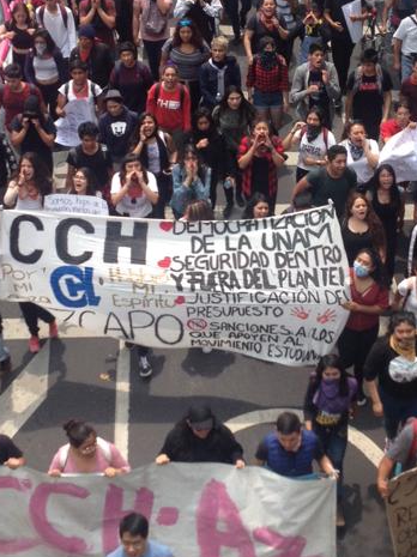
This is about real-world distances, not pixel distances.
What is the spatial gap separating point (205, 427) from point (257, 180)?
382cm

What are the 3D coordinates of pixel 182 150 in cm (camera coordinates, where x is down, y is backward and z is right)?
(-126, -1173, -25)

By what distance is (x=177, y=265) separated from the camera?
32.7 feet

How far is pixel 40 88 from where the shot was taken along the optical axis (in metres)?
12.9

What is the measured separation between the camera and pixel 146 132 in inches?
424

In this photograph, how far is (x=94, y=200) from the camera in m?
10.3

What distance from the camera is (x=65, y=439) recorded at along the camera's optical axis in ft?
32.1

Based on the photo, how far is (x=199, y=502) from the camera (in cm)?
802

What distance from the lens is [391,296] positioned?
10145mm

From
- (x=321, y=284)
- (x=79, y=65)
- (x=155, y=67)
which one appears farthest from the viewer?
(x=155, y=67)

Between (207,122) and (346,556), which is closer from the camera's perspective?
(346,556)

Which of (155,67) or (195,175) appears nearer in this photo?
(195,175)

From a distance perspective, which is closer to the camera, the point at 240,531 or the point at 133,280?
the point at 240,531

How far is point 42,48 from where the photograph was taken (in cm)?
1257

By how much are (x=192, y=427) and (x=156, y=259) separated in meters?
2.38

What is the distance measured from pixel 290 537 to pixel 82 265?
3.13 metres

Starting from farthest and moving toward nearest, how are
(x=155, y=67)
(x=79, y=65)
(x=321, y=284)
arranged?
(x=155, y=67)
(x=79, y=65)
(x=321, y=284)

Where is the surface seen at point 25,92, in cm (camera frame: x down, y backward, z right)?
(-185, -1186, -182)

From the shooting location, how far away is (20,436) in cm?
980

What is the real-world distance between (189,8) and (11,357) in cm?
468

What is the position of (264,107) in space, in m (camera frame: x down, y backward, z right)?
(-1.81, -12.60, 0.59)

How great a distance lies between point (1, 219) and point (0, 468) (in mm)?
2788

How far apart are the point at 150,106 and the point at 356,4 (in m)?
3.02
